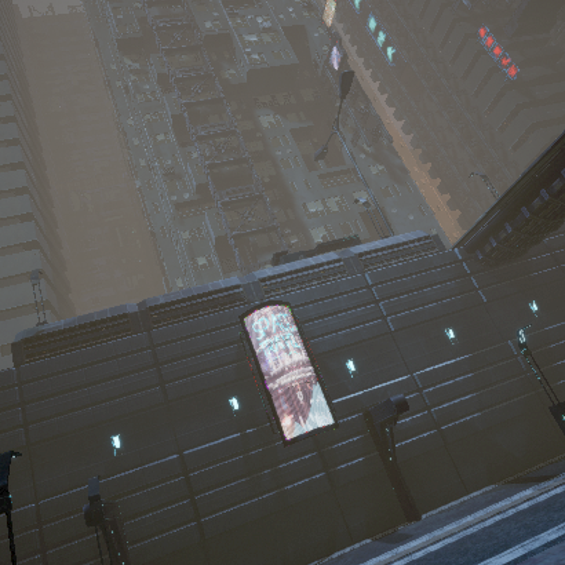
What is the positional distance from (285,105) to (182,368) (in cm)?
3829

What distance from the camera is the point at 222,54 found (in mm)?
50131

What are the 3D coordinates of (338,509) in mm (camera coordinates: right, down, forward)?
(2427, 10039, 19155)

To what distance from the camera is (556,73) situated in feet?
185

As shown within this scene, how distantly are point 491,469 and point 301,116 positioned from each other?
40.5 metres

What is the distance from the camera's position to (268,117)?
161ft

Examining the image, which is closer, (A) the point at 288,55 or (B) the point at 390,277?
(B) the point at 390,277

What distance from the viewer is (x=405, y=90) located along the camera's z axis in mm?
66284

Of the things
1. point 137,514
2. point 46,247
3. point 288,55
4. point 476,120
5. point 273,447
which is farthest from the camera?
point 476,120

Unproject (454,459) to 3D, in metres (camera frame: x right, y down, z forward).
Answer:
(8.11, 8.47, 21.05)

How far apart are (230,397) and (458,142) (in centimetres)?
5480

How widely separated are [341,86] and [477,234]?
14.2 m

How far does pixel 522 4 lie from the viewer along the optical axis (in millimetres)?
53675

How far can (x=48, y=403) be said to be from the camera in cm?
1887

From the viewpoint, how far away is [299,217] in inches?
1715

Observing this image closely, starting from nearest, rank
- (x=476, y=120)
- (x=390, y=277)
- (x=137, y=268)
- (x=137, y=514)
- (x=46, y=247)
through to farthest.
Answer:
(x=137, y=514)
(x=390, y=277)
(x=46, y=247)
(x=476, y=120)
(x=137, y=268)

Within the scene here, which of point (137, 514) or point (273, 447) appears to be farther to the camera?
point (273, 447)

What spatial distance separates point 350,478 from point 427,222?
32315 millimetres

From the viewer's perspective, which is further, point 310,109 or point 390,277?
point 310,109

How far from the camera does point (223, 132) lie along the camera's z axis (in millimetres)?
43545

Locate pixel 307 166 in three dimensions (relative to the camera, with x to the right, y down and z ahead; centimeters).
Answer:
(263, -1252, 4872)

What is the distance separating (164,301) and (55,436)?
7.99 metres

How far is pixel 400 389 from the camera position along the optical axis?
866 inches
